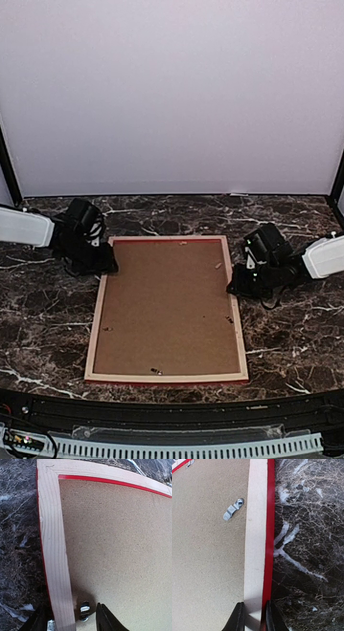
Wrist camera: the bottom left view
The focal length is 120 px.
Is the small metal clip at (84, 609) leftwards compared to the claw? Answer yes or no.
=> No
